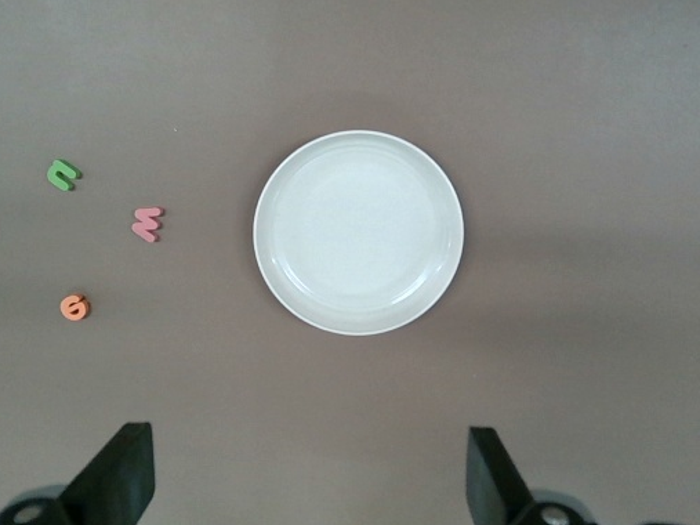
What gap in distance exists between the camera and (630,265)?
0.535m

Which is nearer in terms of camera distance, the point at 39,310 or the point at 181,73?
the point at 181,73

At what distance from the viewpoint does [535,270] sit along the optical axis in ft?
1.762

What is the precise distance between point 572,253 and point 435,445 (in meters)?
0.253

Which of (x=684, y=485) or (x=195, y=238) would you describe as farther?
(x=684, y=485)

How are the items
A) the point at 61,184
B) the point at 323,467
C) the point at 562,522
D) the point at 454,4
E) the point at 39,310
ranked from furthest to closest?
the point at 323,467, the point at 39,310, the point at 61,184, the point at 454,4, the point at 562,522

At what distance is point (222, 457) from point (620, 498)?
0.449 meters

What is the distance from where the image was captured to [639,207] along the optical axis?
1.705 ft

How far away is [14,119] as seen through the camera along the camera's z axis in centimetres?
49.8

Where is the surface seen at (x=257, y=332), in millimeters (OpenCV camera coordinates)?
(-96, 72, 557)

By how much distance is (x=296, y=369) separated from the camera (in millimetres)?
568

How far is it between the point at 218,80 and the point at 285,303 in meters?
0.219

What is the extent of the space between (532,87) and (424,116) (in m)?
0.103

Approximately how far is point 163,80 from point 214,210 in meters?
0.129

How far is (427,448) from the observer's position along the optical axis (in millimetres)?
592

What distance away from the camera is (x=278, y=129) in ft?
1.643

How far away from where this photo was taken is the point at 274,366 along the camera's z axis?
567 mm

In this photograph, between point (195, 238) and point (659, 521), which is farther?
point (659, 521)

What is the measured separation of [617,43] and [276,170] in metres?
0.333

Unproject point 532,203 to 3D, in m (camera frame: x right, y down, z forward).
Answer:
(0.178, -0.057, 0.519)

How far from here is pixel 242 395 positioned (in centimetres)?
57.7

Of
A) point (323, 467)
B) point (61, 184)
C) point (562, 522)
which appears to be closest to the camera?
point (562, 522)

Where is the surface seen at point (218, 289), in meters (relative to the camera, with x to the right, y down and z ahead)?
(-0.133, 0.027, 0.544)
